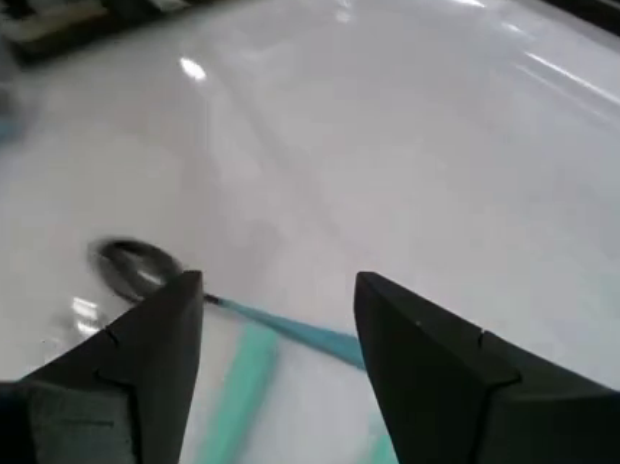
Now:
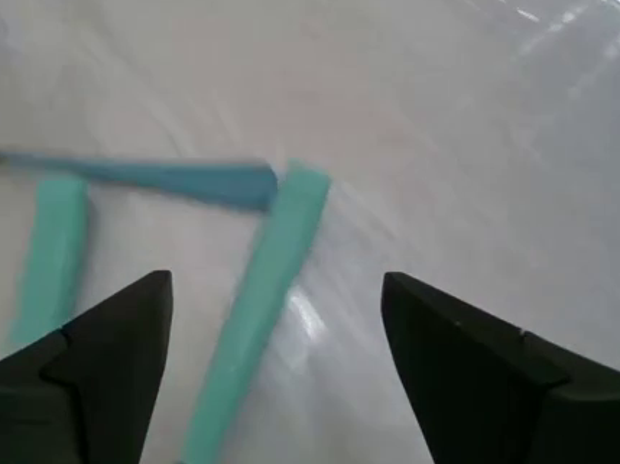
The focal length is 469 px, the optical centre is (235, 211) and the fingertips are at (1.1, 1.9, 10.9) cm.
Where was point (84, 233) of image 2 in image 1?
[266, 372]
